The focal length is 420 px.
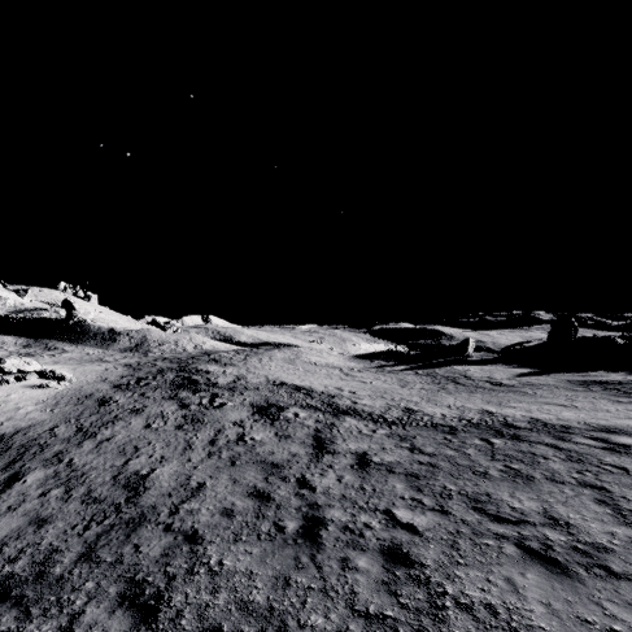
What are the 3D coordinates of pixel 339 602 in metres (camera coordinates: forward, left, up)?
(6.28, -0.35, -4.26)

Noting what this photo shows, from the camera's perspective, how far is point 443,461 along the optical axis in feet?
40.7

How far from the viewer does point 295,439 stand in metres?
15.5

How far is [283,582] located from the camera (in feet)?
22.6

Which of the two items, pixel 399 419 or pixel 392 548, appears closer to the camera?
pixel 392 548

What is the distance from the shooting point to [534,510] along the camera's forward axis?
347 inches

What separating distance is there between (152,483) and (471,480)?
28.7ft

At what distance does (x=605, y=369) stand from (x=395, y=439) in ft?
103

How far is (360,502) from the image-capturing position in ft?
32.0

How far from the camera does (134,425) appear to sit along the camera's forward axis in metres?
18.2

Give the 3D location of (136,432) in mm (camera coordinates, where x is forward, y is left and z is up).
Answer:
(17181, 7297, -4791)

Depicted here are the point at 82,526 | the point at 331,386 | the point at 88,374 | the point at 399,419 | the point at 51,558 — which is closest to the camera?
the point at 51,558

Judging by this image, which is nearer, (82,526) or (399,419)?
(82,526)

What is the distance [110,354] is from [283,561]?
142 ft

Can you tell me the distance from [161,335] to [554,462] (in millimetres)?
53437

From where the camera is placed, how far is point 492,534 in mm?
7944

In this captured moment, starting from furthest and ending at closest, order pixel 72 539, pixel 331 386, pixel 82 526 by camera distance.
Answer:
pixel 331 386 > pixel 82 526 > pixel 72 539

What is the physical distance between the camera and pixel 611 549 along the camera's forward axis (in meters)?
7.17

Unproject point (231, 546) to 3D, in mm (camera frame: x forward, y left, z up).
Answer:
(8164, 1621, -4469)

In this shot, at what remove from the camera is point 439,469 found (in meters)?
11.7

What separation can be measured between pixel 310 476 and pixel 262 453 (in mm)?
2814

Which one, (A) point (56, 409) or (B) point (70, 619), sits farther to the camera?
(A) point (56, 409)

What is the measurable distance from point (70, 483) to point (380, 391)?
17.7m
